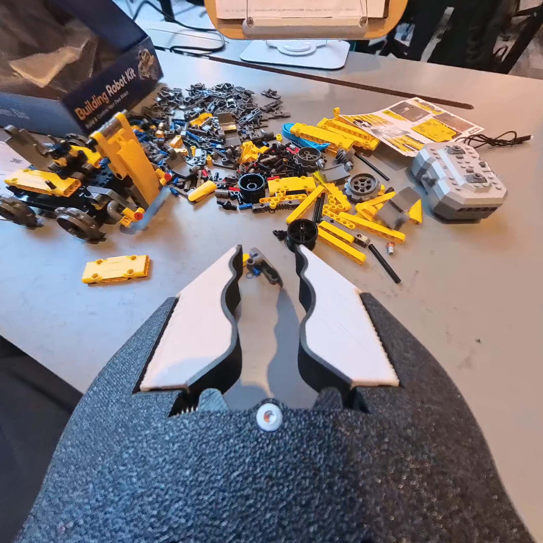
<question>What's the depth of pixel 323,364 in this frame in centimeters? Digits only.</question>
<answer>7</answer>
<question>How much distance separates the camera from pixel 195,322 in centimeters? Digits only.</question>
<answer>8</answer>
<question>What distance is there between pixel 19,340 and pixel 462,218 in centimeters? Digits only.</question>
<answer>44</answer>
